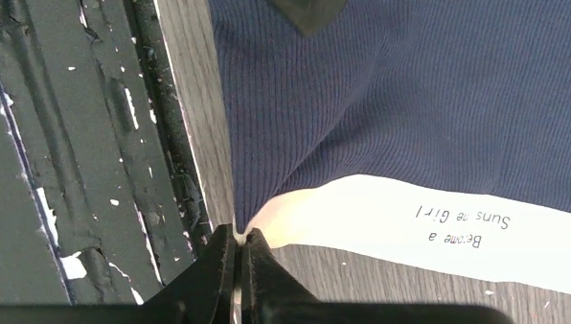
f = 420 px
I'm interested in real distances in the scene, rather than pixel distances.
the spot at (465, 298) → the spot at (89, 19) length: 21.9 centimetres.
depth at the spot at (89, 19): 16.7 centimetres.
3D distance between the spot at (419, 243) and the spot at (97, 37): 16.9 centimetres.
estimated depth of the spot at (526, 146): 20.3 centimetres.
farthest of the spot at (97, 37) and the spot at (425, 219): The spot at (425, 219).
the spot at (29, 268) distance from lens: 17.2 centimetres.
